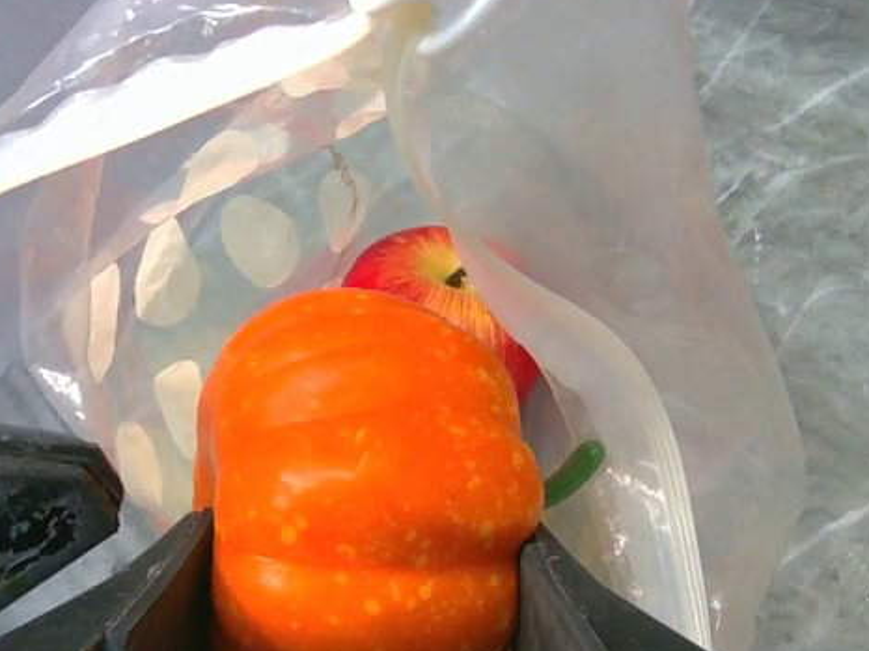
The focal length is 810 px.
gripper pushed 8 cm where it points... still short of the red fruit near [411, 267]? Yes.
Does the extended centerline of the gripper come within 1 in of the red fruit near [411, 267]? No.
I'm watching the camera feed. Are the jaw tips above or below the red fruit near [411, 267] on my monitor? Below.
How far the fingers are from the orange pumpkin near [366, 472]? Approx. 36 mm.
